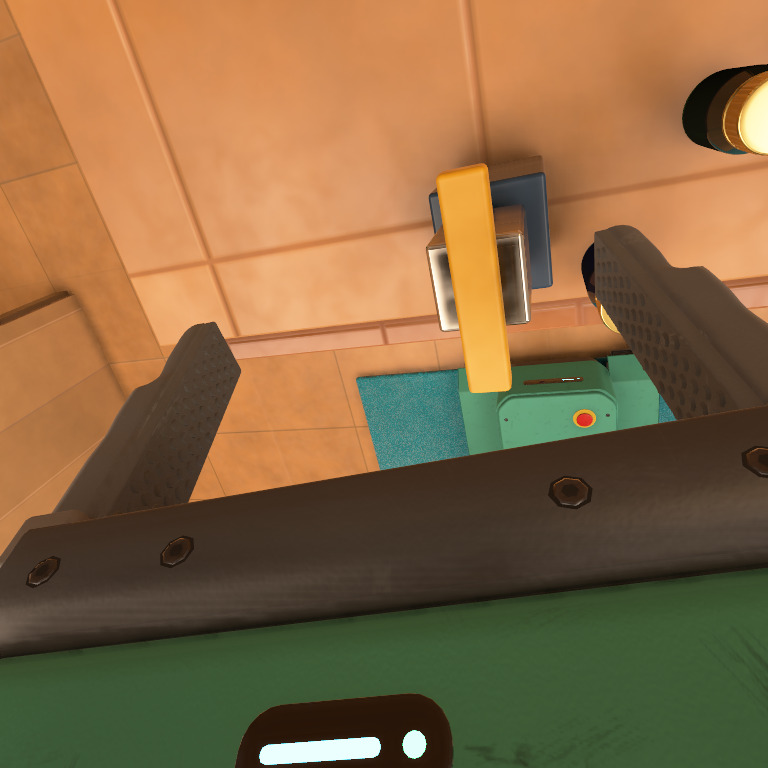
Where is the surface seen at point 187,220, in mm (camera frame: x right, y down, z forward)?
(-137, -114, 353)

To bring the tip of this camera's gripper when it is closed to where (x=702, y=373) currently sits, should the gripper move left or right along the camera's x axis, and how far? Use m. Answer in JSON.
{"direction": "right", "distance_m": 0.051}

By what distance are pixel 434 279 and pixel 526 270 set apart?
0.106 feet

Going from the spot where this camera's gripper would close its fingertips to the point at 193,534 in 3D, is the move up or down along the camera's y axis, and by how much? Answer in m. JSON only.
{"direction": "down", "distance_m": 0.043}

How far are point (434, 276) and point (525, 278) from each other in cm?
3.2

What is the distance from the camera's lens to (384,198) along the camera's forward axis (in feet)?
1.023

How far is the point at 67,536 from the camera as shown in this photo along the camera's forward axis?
2.95 inches

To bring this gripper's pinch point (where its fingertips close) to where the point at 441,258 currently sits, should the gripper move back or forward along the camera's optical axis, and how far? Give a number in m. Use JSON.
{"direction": "forward", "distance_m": 0.029}

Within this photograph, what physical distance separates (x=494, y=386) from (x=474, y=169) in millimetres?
76

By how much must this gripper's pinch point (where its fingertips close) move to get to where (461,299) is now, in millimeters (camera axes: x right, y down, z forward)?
(22, -7, 26)

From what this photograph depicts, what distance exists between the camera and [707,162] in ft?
0.861

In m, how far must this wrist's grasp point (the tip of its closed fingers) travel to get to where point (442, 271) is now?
0.039

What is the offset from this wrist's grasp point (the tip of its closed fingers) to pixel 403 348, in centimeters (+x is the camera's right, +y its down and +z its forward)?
(5.0, -7.7, 127.0)

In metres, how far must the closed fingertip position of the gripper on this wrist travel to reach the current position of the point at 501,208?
0.090

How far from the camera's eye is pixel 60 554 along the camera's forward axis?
7.2cm

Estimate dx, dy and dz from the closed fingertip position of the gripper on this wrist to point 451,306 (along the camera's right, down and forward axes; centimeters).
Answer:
(2.0, -0.6, 3.6)

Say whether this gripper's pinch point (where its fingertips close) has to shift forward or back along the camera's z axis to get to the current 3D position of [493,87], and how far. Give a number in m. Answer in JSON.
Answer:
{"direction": "forward", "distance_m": 0.119}

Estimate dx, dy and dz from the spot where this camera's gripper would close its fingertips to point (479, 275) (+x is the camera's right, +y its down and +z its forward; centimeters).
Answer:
(2.7, -1.4, 2.0)

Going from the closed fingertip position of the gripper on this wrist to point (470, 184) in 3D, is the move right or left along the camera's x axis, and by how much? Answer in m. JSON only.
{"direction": "right", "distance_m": 0.022}

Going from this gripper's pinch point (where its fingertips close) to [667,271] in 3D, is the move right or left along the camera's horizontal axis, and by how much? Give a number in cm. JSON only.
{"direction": "right", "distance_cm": 5.7}
